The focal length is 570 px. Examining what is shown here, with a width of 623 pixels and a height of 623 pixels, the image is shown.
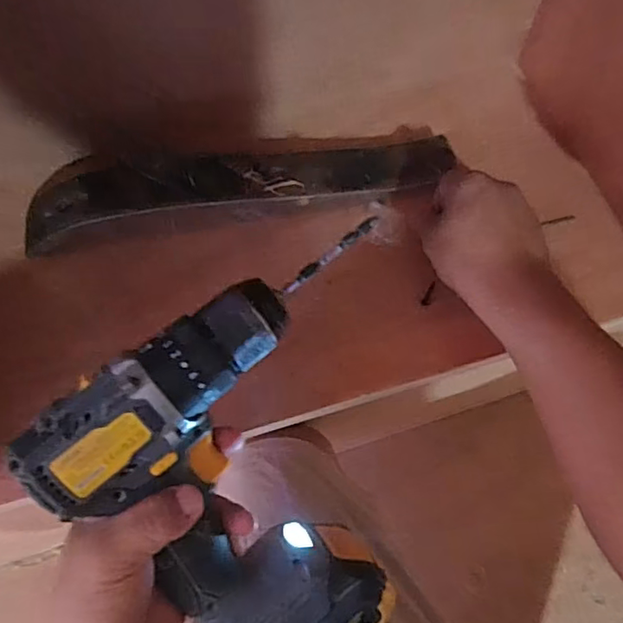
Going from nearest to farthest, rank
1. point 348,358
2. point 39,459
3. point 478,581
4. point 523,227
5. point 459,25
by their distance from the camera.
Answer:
point 39,459, point 523,227, point 348,358, point 459,25, point 478,581

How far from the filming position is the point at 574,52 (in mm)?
494

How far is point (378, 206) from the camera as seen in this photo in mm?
486

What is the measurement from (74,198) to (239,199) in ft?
0.433

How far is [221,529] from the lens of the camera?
331 millimetres

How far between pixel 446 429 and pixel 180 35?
561mm

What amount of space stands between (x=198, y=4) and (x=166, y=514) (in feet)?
1.307

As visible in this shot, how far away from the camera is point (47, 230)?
454 mm

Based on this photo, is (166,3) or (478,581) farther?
(478,581)

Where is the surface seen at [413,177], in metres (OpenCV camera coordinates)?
(0.088, -0.115, 0.492)

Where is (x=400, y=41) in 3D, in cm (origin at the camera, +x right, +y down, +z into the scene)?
(8.0, -24.4, 51.6)

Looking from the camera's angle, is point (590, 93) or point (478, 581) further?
point (478, 581)

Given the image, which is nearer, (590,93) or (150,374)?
(150,374)

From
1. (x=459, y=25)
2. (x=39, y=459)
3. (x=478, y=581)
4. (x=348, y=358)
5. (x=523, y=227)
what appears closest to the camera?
(x=39, y=459)

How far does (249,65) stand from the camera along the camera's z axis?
50.1 centimetres

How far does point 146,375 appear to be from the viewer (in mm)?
291

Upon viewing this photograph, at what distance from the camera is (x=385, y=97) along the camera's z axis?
1.760ft

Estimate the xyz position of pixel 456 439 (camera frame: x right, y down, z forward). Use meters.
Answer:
(0.193, 0.171, 0.760)

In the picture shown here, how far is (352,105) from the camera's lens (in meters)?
0.537

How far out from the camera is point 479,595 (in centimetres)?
73.8

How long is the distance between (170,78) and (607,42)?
1.176ft

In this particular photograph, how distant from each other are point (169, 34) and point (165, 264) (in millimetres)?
191
